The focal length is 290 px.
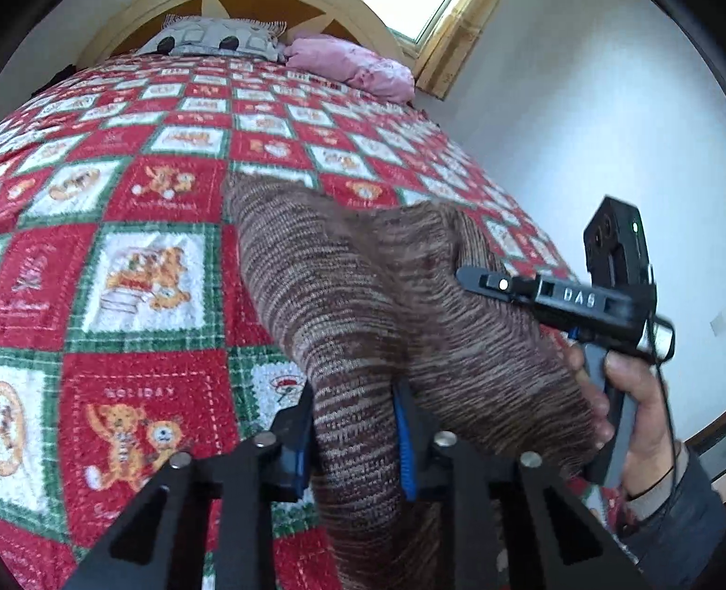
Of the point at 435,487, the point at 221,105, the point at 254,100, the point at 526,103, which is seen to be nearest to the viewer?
the point at 435,487

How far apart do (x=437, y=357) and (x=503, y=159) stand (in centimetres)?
193.7

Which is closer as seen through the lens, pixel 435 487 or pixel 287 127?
pixel 435 487

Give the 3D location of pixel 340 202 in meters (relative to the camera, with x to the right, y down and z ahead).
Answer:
(-0.021, -0.091, 0.272)

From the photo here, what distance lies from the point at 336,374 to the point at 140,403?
94mm

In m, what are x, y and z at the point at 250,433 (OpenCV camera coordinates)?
(-0.051, 0.063, 0.113)

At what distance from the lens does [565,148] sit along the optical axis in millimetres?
1182

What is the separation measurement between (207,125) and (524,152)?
1.815m

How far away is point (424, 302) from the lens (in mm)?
184

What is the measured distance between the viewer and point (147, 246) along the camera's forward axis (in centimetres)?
14.5

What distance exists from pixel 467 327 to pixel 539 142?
181.6 cm

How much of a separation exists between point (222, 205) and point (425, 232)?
16.3 cm

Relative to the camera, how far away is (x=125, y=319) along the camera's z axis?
0.113 meters

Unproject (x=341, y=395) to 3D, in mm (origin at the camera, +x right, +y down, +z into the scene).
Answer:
(-8, 35, 97)

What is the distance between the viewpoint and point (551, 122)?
48.35 inches

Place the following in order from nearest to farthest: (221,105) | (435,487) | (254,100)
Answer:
(435,487) → (221,105) → (254,100)

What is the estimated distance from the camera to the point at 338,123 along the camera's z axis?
47.0 centimetres

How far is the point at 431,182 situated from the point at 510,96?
181.4 centimetres

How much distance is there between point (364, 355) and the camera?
0.110m

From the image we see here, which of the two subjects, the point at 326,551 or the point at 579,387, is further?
the point at 579,387

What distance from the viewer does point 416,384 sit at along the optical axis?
143 millimetres

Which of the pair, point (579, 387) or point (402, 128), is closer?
point (579, 387)

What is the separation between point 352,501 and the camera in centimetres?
8.0
